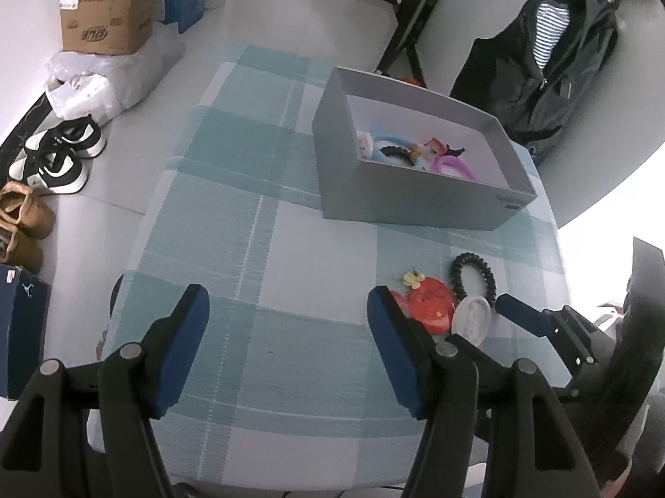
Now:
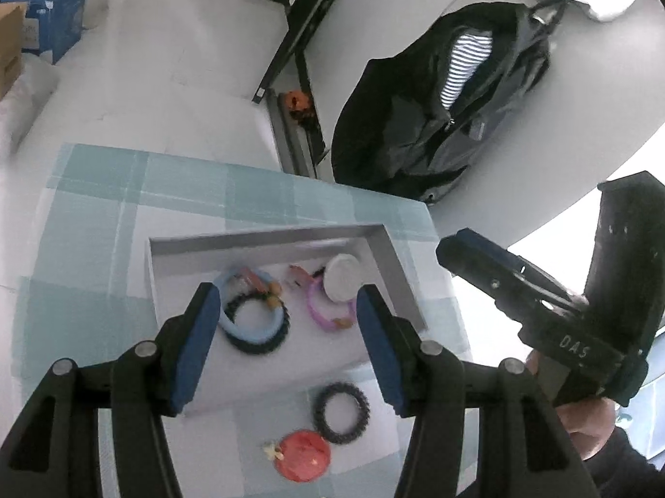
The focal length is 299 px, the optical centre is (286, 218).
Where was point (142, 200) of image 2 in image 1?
[308, 81]
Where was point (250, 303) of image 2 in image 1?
[394, 157]
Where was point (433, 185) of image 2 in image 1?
[533, 139]
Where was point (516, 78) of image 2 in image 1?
[592, 45]
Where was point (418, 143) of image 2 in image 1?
[519, 101]
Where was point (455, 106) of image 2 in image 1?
[546, 69]
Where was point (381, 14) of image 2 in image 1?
[482, 8]
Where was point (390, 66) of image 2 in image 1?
[492, 42]
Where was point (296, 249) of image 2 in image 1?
[432, 125]
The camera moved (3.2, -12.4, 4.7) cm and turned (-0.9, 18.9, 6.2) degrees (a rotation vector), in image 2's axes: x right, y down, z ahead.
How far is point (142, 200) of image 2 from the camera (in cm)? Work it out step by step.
Match in image 1: (308, 81)
Lens distortion: too large to triangulate
Depth ≈ 22.0 cm
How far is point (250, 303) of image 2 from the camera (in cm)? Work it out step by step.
Match in image 1: (394, 157)
Lens distortion: too large to triangulate
Depth ≈ 21.4 cm
